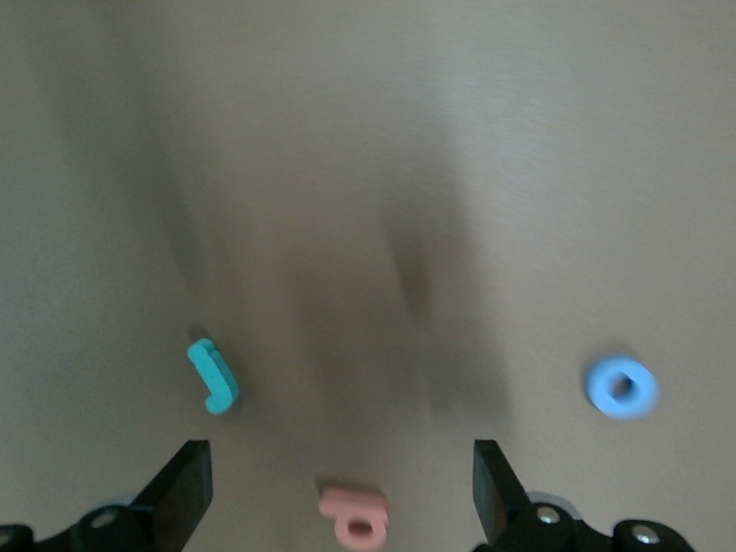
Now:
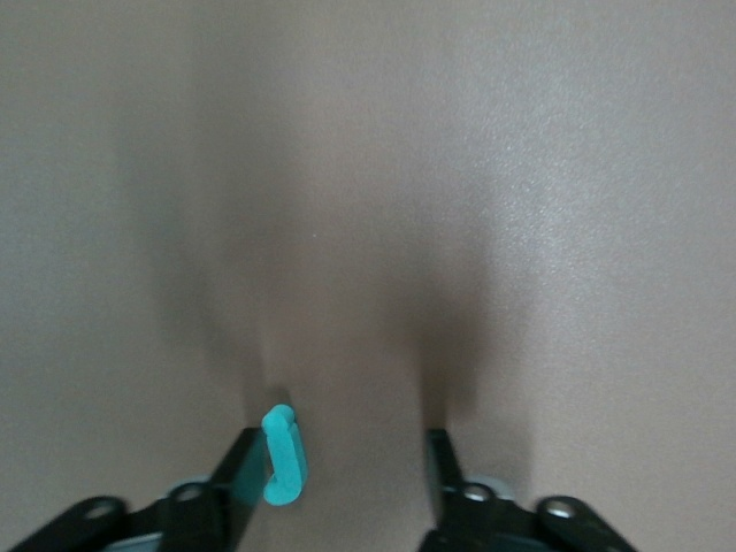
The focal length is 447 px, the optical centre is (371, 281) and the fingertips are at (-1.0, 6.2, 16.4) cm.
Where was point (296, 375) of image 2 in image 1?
[208, 312]
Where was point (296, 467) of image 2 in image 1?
[224, 382]
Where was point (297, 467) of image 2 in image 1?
[225, 382]
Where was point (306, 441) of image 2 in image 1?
[230, 360]
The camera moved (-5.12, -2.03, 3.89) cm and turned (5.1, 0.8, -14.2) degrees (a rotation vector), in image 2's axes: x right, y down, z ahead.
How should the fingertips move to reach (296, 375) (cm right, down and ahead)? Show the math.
Same point in image 1: (208, 312)
Lens distortion: small
Without the rotation = (208, 312) rotated by (-5.1, -0.8, 14.2) degrees = (192, 310)
Parallax in x = 192 - 296 = -104 px
Pixels from centre = 192 - 371 = -179 px
Depth = (focal length * move right - pixels from centre * move ahead) / parallax = (447 * (-5.12) - (-179) * 3.89) / (-104) = (-2288.64 - (-696.31)) / (-104) = -1592.33 / (-104) = 15.3 cm
Right of the camera = (x - centre x) * depth / focal length = (296 - 371) * 15.3 / 447 = -2.6 cm
Down from the camera = (y - centre y) * depth / focal length = (375 - 281) * 15.3 / 447 = 3.2 cm
From the fingertips = (right, down, depth) - fingertips = (-2.6, 3.2, 15.3) - (-1.0, 6.2, 16.4) = (-1.6, -3.0, -1.1) cm
Is that point where the fingertips would close? no
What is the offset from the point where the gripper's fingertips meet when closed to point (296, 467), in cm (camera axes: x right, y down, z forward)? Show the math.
Same point in image 1: (224, 382)
Lens distortion: small
Without the rotation = (224, 382) rotated by (-5.1, -0.8, 14.2) degrees = (188, 384)
Parallax in x = 188 - 296 = -108 px
Pixels from centre = 188 - 371 = -183 px
Depth = (focal length * move right - pixels from centre * move ahead) / parallax = (447 * (-5.12) - (-183) * 3.89) / (-108) = (-2288.64 - (-711.87)) / (-108) = -1576.77 / (-108) = 14.6 cm
Right of the camera = (x - centre x) * depth / focal length = (296 - 371) * 14.6 / 447 = -2.4 cm
Down from the camera = (y - centre y) * depth / focal length = (467 - 281) * 14.6 / 447 = 6.1 cm
From the fingertips = (right, down, depth) - fingertips = (-2.4, 6.1, 14.6) - (-1.0, 6.2, 16.4) = (-1.4, -0.1, -1.8) cm
Is that point where the fingertips would close? yes
